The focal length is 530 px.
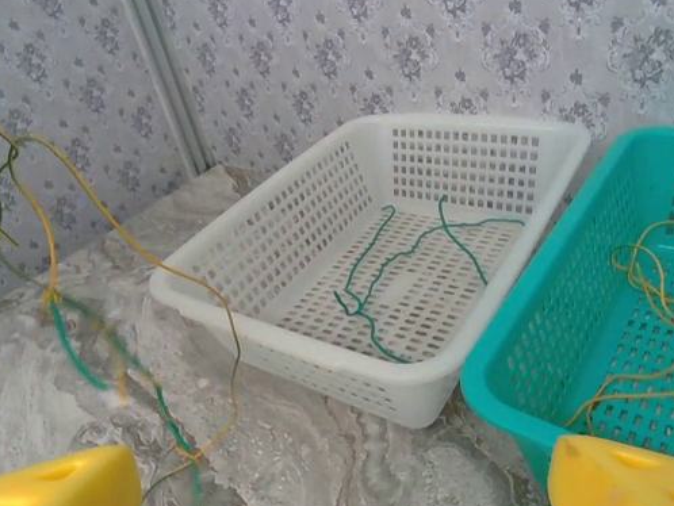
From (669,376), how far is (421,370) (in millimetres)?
209

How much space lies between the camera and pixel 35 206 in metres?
0.704

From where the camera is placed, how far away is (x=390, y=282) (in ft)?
1.681

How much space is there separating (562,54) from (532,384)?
12.49 inches

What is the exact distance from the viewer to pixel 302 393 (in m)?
0.428

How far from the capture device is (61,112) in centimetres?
72.8

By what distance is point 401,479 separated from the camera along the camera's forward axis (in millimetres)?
348

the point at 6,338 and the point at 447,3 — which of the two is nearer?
the point at 447,3

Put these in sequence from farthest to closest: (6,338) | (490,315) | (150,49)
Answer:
(150,49) > (6,338) > (490,315)

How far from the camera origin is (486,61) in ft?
1.733

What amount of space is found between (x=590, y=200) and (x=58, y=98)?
26.74 inches

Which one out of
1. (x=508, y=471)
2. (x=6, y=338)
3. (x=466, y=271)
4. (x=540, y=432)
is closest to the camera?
(x=540, y=432)

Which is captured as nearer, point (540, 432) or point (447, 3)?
point (540, 432)

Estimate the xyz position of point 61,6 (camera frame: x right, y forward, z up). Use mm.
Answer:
(-364, 701, 326)

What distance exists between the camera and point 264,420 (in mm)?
412

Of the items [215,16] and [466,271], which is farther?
[215,16]

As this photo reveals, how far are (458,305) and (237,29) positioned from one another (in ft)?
1.595

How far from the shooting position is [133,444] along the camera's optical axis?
1.370ft

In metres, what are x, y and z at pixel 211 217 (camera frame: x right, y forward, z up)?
(-0.170, 0.720, 0.048)

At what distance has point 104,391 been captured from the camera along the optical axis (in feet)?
1.560

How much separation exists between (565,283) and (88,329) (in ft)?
1.544

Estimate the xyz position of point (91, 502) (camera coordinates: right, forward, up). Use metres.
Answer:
(-0.037, 0.078, -0.037)

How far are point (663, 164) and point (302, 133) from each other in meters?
0.448
